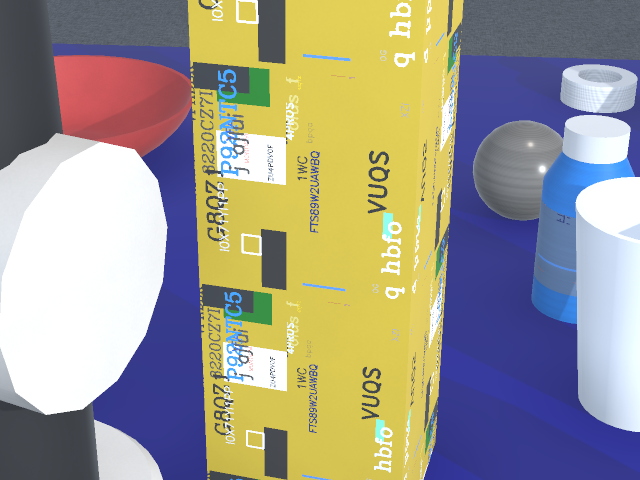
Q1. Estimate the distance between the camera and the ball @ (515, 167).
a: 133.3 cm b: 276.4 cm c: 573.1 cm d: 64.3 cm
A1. d

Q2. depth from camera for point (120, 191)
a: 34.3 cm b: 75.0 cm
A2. a

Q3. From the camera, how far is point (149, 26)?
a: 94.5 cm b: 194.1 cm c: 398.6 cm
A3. c

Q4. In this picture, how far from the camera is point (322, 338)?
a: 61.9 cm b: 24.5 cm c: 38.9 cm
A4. c

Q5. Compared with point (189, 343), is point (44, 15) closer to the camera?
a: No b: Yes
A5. b

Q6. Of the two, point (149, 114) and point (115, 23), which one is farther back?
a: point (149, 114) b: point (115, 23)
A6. b

